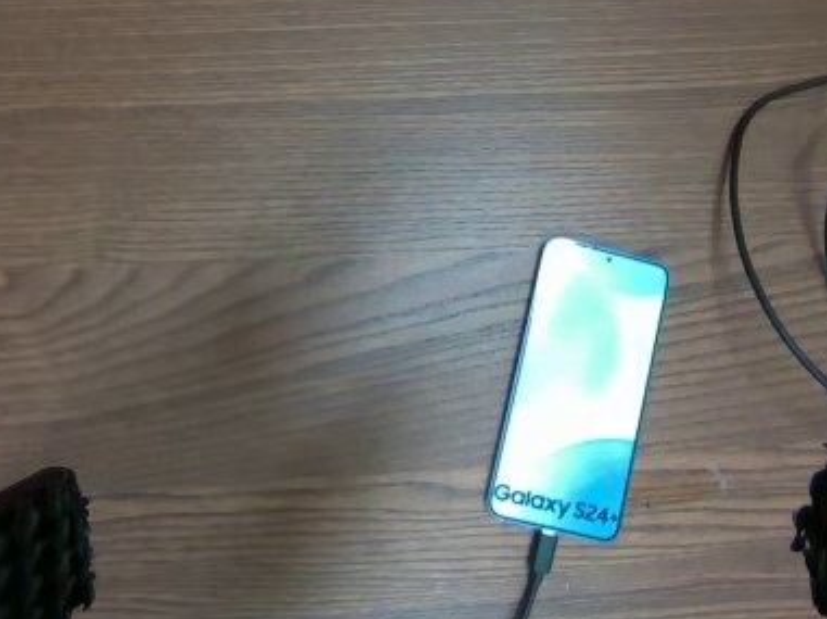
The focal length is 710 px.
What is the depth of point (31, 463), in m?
0.368
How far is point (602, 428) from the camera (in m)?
0.391
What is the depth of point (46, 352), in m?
0.375
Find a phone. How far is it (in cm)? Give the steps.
Pixel: (567, 439)
Opposite edges: (550, 528), (610, 250)
Apparent size = sqrt((610 - 550)**2 + (528 - 250)**2) = 284 px
Real size ~ 15.7 cm
Distance from the camera = focal length * real size / apparent size = 710 * 15.7 / 284 = 39.2 cm
